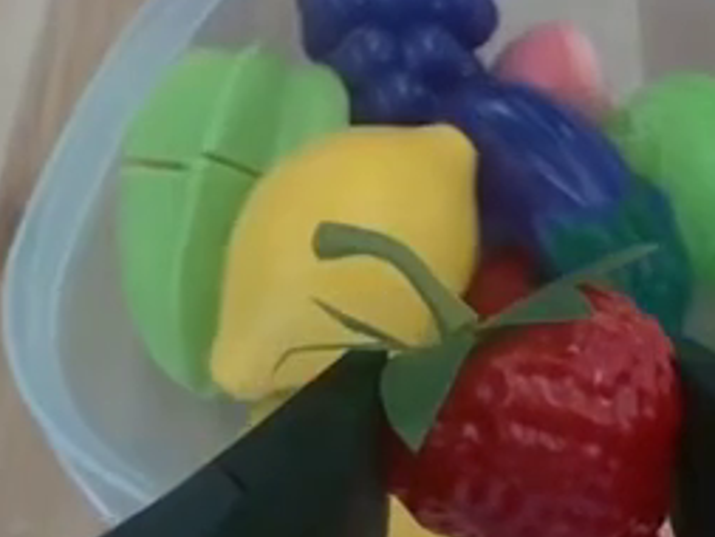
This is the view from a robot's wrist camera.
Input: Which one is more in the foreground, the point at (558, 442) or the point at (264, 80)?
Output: The point at (558, 442).
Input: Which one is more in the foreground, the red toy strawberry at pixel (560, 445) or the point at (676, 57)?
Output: The red toy strawberry at pixel (560, 445).
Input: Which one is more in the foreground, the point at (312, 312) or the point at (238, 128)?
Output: The point at (312, 312).
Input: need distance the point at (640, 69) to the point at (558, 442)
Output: 180 mm.
